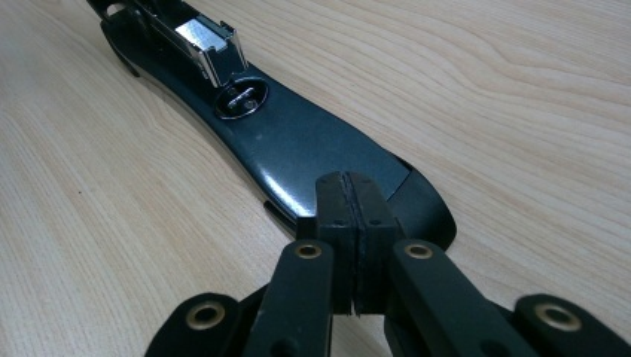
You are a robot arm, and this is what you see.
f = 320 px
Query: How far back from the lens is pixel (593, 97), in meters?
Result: 0.147 meters
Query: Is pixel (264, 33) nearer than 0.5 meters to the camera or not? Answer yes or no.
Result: Yes
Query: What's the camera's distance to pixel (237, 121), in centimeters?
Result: 14.7 centimeters
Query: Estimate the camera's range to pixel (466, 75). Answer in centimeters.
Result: 16.4 centimeters
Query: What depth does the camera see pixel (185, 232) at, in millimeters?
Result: 136 millimeters
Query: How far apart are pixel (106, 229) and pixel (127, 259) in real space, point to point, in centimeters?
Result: 2.0 centimeters
